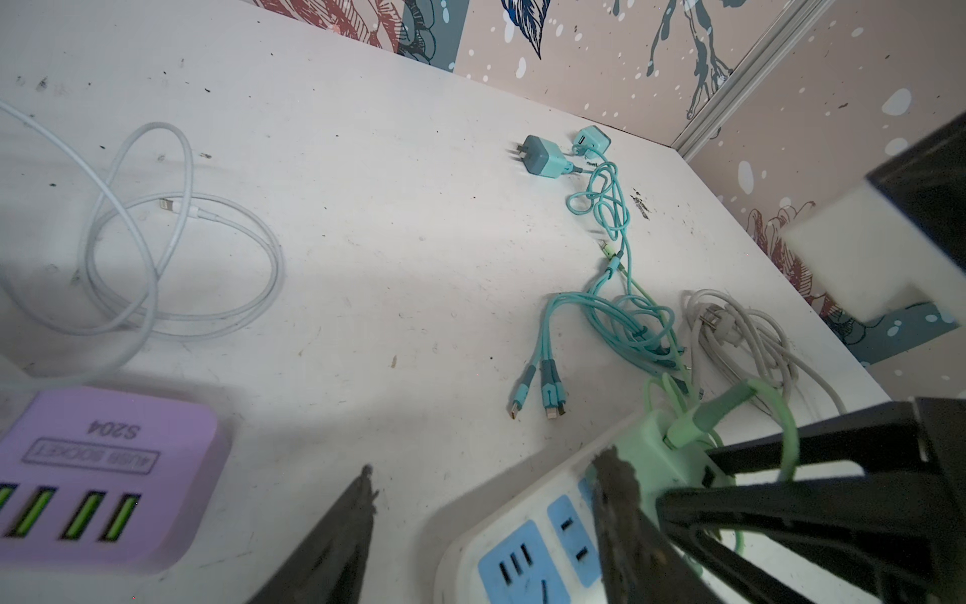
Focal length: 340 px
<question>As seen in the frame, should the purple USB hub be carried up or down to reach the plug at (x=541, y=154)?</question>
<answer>up</answer>
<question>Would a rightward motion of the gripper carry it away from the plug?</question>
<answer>No.</answer>
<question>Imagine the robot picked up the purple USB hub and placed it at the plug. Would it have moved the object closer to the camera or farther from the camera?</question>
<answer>farther</answer>
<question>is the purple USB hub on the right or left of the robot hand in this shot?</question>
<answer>left</answer>
